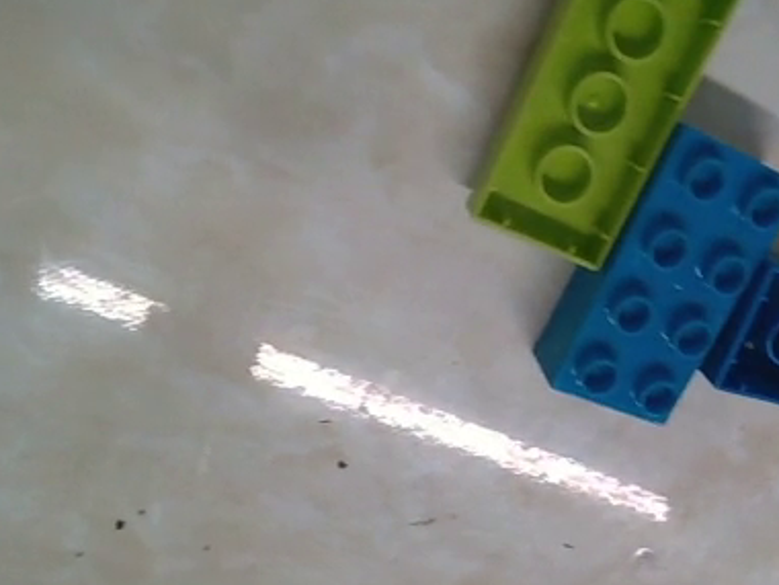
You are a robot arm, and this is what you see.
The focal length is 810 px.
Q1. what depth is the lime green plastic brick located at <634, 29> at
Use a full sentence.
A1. In this image, the depth of the lime green plastic brick located at <634, 29> is roughly 0.161 m.

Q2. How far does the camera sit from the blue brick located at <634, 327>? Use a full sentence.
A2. From where the picture was taken, the blue brick located at <634, 327> is about 0.178 m away.

